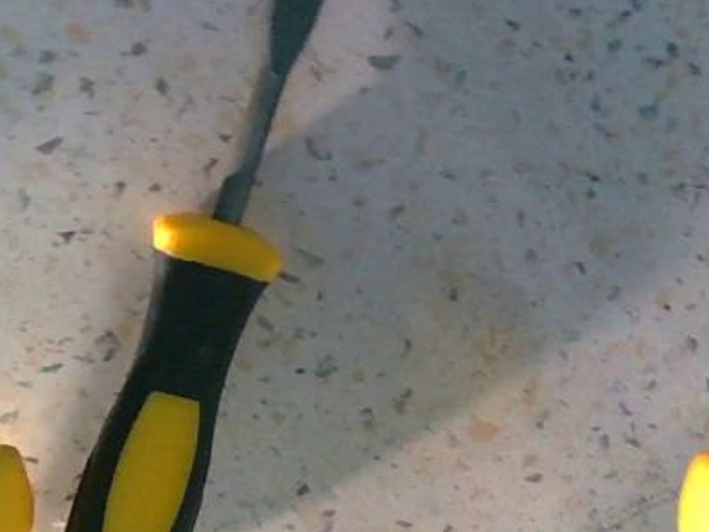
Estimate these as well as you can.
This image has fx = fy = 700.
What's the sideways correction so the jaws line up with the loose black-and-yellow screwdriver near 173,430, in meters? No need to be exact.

Left 0.02 meters.

